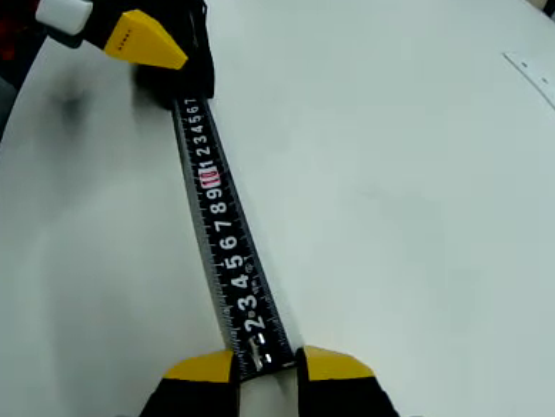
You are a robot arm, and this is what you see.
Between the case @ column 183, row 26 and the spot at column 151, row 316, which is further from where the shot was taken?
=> the case @ column 183, row 26
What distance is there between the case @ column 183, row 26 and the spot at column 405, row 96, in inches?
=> approx. 6.7 inches
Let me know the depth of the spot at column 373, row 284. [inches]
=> approx. 5.6 inches
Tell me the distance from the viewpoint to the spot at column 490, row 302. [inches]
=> approx. 5.3 inches
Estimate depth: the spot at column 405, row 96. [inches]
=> approx. 8.3 inches
